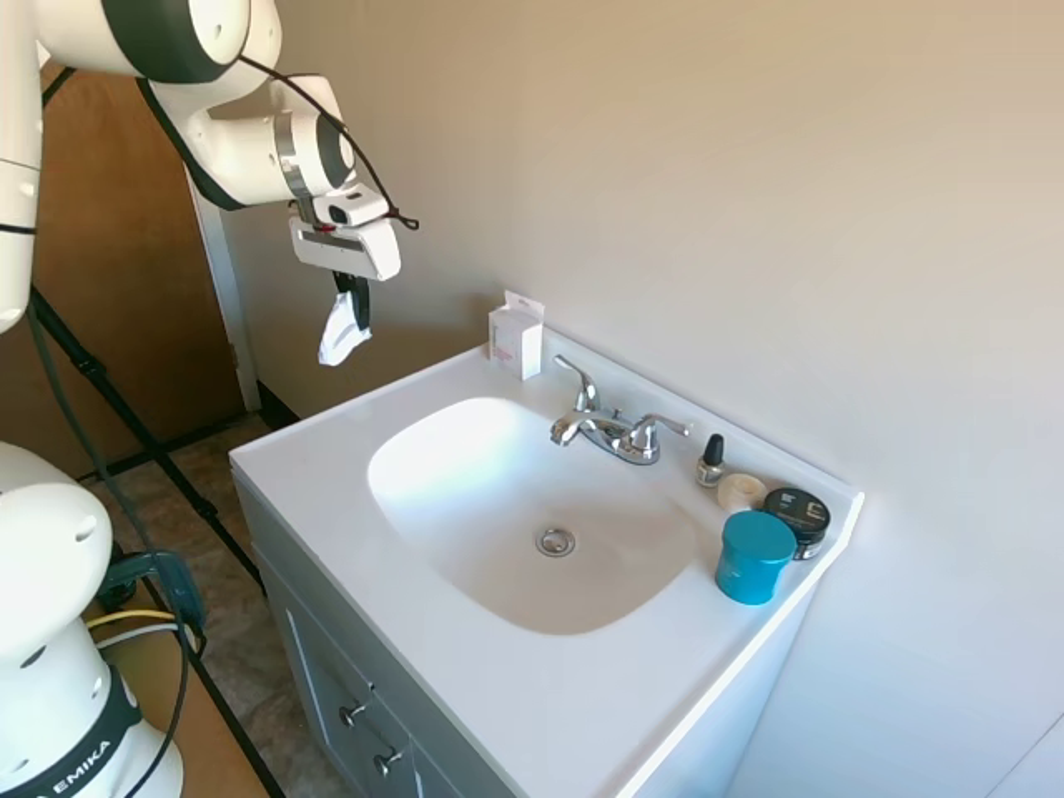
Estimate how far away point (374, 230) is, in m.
0.852
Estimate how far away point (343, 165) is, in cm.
76.1
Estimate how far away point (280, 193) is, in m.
0.757
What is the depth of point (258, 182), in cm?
74.0
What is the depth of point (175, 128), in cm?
63.5
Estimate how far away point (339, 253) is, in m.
0.905
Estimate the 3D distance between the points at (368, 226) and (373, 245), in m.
0.026
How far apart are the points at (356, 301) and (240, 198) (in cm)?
23.2
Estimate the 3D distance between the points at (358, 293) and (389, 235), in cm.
12.1
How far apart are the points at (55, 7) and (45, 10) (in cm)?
0.7
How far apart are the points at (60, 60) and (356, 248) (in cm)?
49.5
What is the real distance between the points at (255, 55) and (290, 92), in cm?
25.2
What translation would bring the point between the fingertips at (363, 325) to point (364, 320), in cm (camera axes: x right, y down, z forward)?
0.6, -0.6, -1.2
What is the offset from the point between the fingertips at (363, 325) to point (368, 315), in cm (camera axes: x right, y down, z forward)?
1.1, -1.4, -1.1
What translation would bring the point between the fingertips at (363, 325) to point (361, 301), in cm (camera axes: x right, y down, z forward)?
0.6, -3.1, -3.4
